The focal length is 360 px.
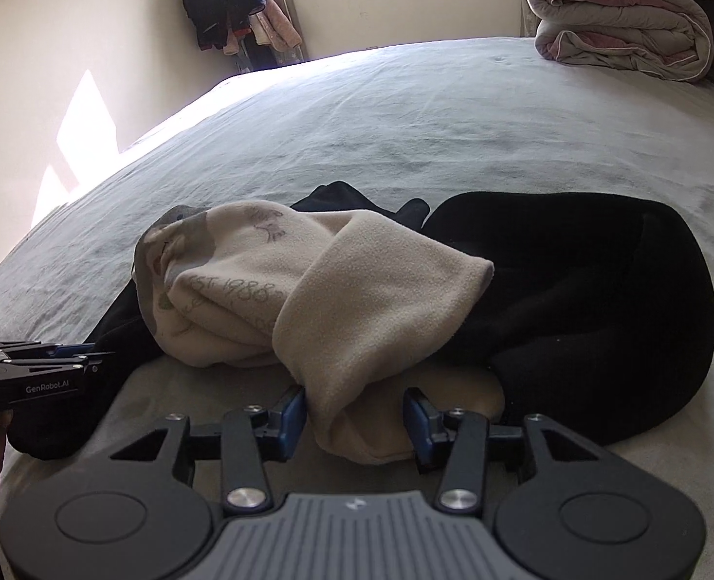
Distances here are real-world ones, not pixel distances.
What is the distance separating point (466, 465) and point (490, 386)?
0.084 metres

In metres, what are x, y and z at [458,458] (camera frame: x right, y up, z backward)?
(0.022, -0.036, -0.069)

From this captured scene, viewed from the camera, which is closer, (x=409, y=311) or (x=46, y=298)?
(x=409, y=311)

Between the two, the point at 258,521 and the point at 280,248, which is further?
the point at 280,248

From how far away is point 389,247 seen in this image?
15.1 centimetres

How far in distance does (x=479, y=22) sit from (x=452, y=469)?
8.284ft

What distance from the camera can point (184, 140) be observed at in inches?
31.77

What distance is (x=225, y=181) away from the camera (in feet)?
1.545

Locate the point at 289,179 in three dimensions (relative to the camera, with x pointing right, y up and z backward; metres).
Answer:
(-0.079, 0.131, -0.409)

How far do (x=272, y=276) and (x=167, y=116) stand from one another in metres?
2.363

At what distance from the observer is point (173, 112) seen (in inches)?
75.94

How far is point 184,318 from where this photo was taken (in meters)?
0.186

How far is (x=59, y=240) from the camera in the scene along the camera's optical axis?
1.983ft

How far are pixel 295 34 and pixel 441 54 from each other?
5.639 feet

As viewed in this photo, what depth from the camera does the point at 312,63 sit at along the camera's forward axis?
130.3cm

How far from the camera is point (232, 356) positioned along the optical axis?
0.578ft

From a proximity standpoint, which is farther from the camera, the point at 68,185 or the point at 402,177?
the point at 68,185

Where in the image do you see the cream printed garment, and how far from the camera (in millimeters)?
[312, 300], 138 millimeters
